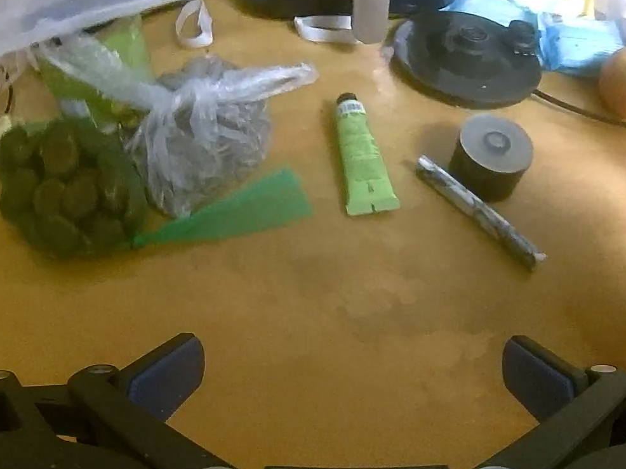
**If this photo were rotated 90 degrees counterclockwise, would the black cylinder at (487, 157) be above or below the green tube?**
above

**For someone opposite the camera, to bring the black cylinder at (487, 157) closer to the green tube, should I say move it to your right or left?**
right

